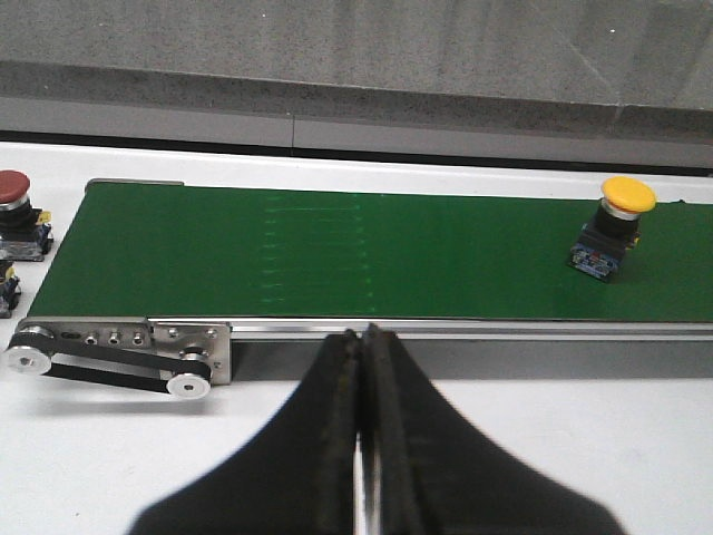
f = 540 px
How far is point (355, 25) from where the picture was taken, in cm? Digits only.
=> 72.7
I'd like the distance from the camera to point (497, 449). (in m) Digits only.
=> 0.072
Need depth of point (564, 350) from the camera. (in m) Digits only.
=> 0.466
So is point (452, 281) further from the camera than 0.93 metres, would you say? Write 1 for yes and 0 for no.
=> 0
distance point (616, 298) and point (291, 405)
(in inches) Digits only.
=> 15.4
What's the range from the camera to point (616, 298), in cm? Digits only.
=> 41.9
